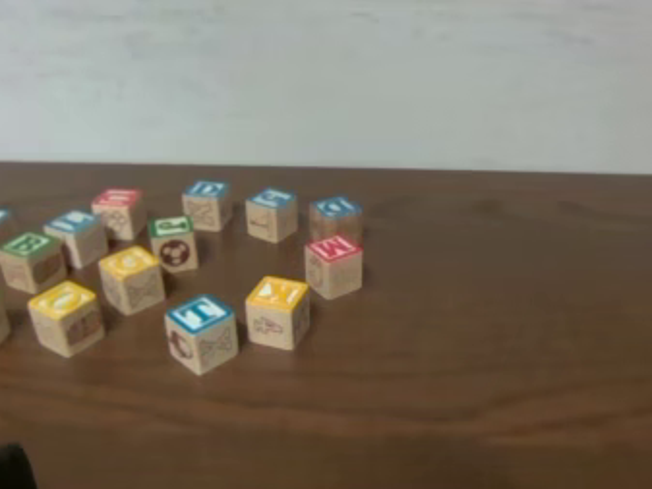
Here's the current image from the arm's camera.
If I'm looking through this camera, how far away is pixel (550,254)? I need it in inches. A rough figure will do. Approximately 19 in.
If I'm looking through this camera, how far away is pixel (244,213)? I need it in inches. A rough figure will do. Approximately 21 in.
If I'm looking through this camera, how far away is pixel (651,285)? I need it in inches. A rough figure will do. Approximately 17 in.
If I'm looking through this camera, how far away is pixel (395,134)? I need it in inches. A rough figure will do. Approximately 24 in.
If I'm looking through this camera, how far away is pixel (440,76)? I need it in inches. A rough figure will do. Approximately 23 in.
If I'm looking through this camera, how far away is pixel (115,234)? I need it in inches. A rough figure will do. Approximately 20 in.
